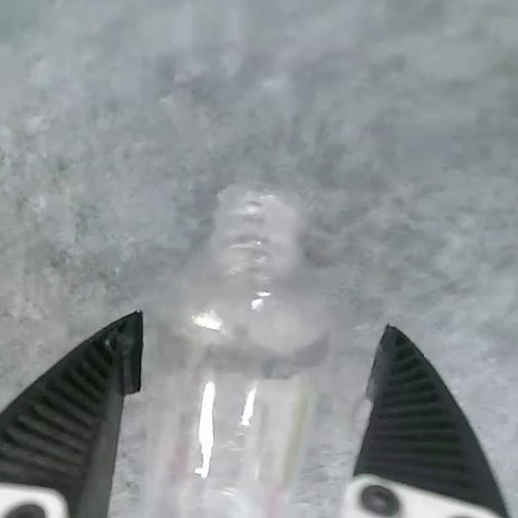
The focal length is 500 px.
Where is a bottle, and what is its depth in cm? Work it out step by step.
Position in the image: (238, 364)
Endpoints: (151, 351), (328, 356)
Size in the image = √((328 - 151)² + (356 - 351)²) = 177 px
Actual size ≈ 5.2 cm
Depth = focal length · actual size / size in the image = 500 · 5.2 / 177 = 14.7 cm
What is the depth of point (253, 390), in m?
0.14
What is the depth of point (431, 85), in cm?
11.8
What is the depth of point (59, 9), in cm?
10.9
